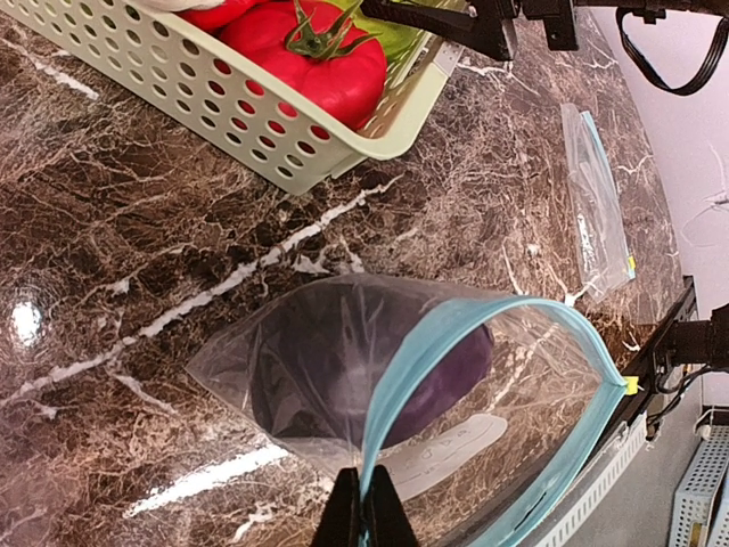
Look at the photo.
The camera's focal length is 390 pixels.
How far is the spot at pixel <121, 81> from me, looking through this camera? Tell me briefly. It's 15.8 cm away.
What distance is the spot at pixel <620, 505> from the camera at? Tell me briefly. The depth is 34.4 cm.
camera to the spot at pixel <425, 37> distance pls
Tell me briefly. I'd estimate 18.9 cm.
Nearer to camera: the spot at pixel <161, 88>, or the spot at pixel <542, 78>? Tell me briefly. The spot at pixel <161, 88> is nearer.
how far away is the spot at pixel <166, 78> from the camera in this shot
Tell me briefly. The camera is 14.1 cm from the spot at pixel <166, 78>.
i need the depth for the spot at pixel <324, 226>
Tell me briefly. Estimated at 21.1 cm.
